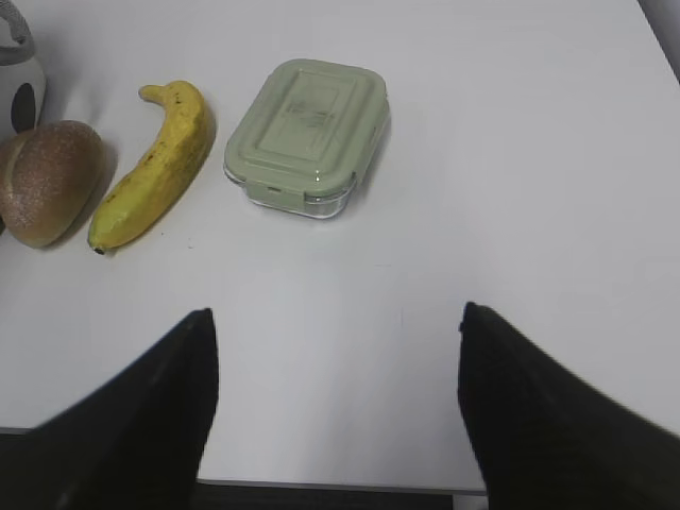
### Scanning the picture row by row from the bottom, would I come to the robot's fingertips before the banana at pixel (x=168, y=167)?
Yes.

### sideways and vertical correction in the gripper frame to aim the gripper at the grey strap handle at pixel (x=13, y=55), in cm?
The gripper should go 24.9cm left and 3.1cm up.

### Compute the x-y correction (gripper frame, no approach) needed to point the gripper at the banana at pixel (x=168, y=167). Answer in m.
It's 0.131m left and 0.052m down in the gripper's frame.

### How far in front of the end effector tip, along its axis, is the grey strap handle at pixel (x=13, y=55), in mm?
343mm from the fingertips.

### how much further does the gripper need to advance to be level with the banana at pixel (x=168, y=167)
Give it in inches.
That'd be 12.3in.

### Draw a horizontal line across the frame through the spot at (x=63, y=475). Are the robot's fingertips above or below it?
In the frame, the robot's fingertips are above the spot at (x=63, y=475).

